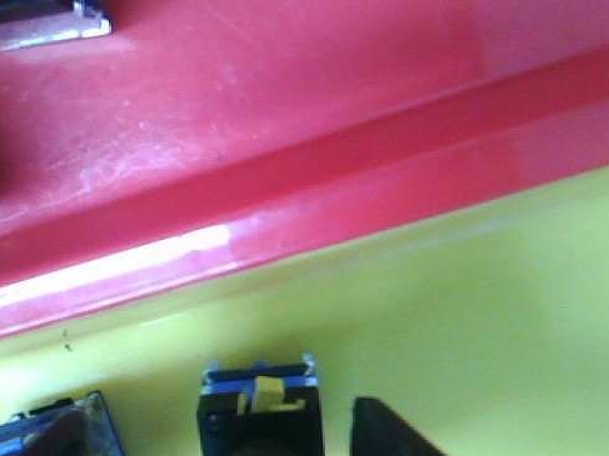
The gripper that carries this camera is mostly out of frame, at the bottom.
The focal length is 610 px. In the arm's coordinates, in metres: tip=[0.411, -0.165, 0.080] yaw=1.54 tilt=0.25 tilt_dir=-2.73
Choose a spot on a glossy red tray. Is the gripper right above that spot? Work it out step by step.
Glossy red tray: pixel (215, 138)
Spot straight below the gripper: (229, 454)
Gap right in the image ~ -0.007 m
Gap up in the image ~ 0.064 m
Image right, in the arm's axes = (cos(yaw), sin(yaw)) = (cos(1.54), sin(1.54)) = (0.031, 1.000)
Image up, in the arm's axes = (-sin(yaw), cos(yaw)) = (-1.000, 0.031)
Move = gap right * image right + gap up * image up = -0.007 * (0.031, 1.000) + 0.064 * (-1.000, 0.031) = (-0.064, -0.005) m
New position = tip + move = (0.411, -0.165) + (-0.064, -0.005) = (0.347, -0.170) m
Length of the move = sqrt((-0.064)**2 + (-0.005)**2) = 0.064 m
Lined up (within 0.02 m)? 0.064 >= 0.02, so no
